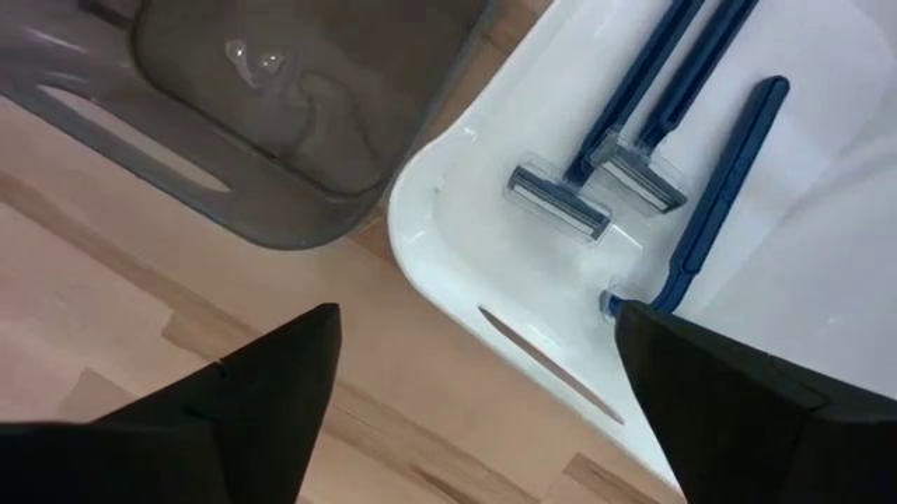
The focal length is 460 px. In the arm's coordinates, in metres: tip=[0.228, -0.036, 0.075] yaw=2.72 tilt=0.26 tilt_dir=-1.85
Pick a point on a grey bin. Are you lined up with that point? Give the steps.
Grey bin: at (272, 93)
Going straight down, the gripper lands at: (489, 320)
Error right in the picture ≈ -0.085 m
Error up in the picture ≈ 0.075 m
Picture right, in the arm's axes = (cos(yaw), sin(yaw)) = (cos(2.72), sin(2.72)) = (-0.912, 0.409)
Picture up, in the arm's axes = (-sin(yaw), cos(yaw)) = (-0.409, -0.912)
Move = error right * picture right + error up * picture up = -0.085 * (-0.912, 0.409) + 0.075 * (-0.409, -0.912) = (0.047, -0.103) m
Goal = tip + move = (0.228, -0.036) + (0.047, -0.103) = (0.275, -0.139) m
Length of the move = sqrt(0.047^2 + (-0.103)^2) = 0.113 m
Lined up (within 0.02 m)? 0.113 >= 0.02, so no
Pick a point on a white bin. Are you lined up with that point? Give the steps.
White bin: at (792, 291)
Going straight down, the gripper lands at: (489, 320)
Error right in the picture ≈ 0.130 m
Error up in the picture ≈ -0.005 m (measured parallel to the ground, though from here the point appears above the landing spot)
Picture right, in the arm's axes = (cos(yaw), sin(yaw)) = (cos(2.72), sin(2.72)) = (-0.912, 0.409)
Picture up, in the arm's axes = (-sin(yaw), cos(yaw)) = (-0.409, -0.912)
Move = error right * picture right + error up * picture up = 0.130 * (-0.912, 0.409) + (-0.005) * (-0.409, -0.912) = (-0.117, 0.058) m
Goal = tip + move = (0.228, -0.036) + (-0.117, 0.058) = (0.111, 0.022) m
Length of the move = sqrt((-0.117)^2 + 0.058^2) = 0.131 m
Lined up (within 0.02 m)? 0.131 >= 0.02, so no
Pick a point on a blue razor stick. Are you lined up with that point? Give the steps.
Blue razor stick: at (771, 91)
Going straight down, the gripper lands at: (489, 320)
Error right in the picture ≈ 0.115 m
Error up in the picture ≈ 0.074 m
Picture right, in the arm's axes = (cos(yaw), sin(yaw)) = (cos(2.72), sin(2.72)) = (-0.912, 0.409)
Picture up, in the arm's axes = (-sin(yaw), cos(yaw)) = (-0.409, -0.912)
Move = error right * picture right + error up * picture up = 0.115 * (-0.912, 0.409) + 0.074 * (-0.409, -0.912) = (-0.135, -0.020) m
Goal = tip + move = (0.228, -0.036) + (-0.135, -0.020) = (0.093, -0.056) m
Length of the move = sqrt((-0.135)^2 + (-0.020)^2) = 0.136 m
Lined up (within 0.02 m)? 0.136 >= 0.02, so no
